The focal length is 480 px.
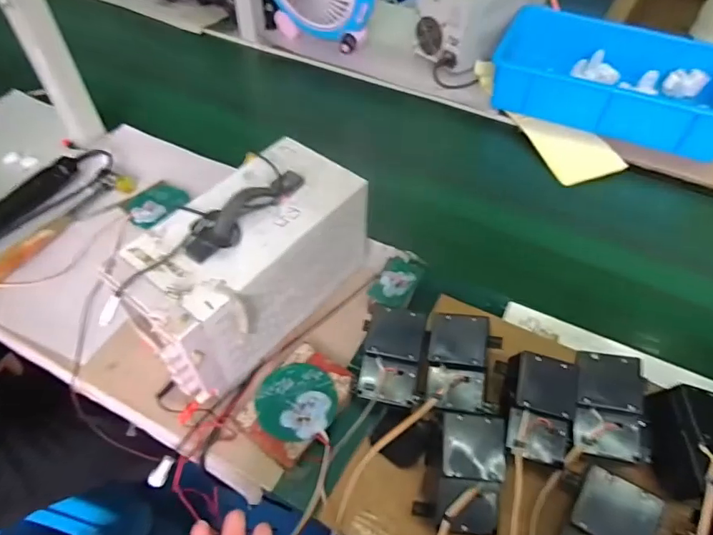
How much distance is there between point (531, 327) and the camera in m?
0.59

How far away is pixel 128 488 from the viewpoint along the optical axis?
3.428 feet

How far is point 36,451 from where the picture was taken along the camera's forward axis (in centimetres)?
66.4

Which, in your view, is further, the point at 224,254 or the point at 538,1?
the point at 538,1

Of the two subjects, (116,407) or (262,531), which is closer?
(262,531)

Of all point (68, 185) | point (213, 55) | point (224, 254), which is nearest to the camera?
point (224, 254)

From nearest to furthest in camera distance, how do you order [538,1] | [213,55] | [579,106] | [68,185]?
[68,185], [579,106], [538,1], [213,55]

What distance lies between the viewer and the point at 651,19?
1.59 metres

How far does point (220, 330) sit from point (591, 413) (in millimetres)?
372

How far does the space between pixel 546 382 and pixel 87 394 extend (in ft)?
1.63

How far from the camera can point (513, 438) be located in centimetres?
45.7

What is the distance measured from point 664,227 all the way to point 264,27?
0.87 m

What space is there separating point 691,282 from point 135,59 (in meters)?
1.12

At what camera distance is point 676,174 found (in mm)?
802

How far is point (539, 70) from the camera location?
0.88 m

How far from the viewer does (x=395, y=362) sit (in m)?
0.50

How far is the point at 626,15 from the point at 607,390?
167.2 cm

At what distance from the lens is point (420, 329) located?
50.0 centimetres

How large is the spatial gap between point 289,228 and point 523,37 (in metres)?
0.70

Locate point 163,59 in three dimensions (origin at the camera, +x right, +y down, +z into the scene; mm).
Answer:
(-410, -443, 1020)

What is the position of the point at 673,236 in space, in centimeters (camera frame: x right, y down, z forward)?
(55.2, -5.4, 82.4)

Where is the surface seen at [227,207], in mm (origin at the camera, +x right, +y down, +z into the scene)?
(-129, -60, 480)
